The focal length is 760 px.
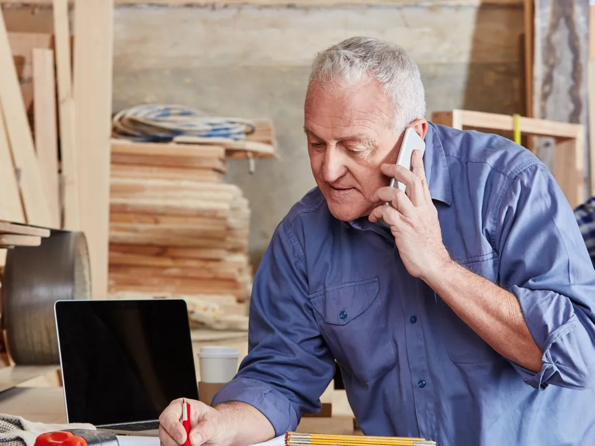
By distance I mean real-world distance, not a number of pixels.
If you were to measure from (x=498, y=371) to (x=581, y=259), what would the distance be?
0.97 feet

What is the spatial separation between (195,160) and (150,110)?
1.43 ft

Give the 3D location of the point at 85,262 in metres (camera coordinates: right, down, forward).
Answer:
(-0.85, 0.16, 3.05)

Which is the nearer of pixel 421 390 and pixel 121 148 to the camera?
pixel 421 390

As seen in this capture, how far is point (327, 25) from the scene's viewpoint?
477 cm

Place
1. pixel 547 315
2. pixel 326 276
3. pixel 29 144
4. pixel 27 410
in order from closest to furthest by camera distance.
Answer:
pixel 547 315
pixel 326 276
pixel 27 410
pixel 29 144

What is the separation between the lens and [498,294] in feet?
4.89

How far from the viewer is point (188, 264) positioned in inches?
181

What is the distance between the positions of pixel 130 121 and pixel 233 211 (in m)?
0.84

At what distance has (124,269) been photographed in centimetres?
465

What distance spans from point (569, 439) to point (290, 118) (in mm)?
3408

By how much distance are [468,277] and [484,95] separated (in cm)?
340

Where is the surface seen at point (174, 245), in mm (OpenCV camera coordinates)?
(-749, 139, 4608)

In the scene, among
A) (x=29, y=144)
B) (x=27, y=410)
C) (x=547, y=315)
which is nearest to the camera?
(x=547, y=315)

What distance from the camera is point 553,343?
1434mm

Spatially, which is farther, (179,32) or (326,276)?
(179,32)

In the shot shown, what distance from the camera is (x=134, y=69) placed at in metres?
4.81

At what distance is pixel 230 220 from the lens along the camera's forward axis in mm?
4578

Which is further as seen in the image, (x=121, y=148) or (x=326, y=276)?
(x=121, y=148)

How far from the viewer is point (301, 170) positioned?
4.73 metres

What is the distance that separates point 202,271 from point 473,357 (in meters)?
3.12

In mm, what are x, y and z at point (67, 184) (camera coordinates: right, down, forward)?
(-1361, -228, 4498)

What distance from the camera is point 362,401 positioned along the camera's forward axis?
176cm
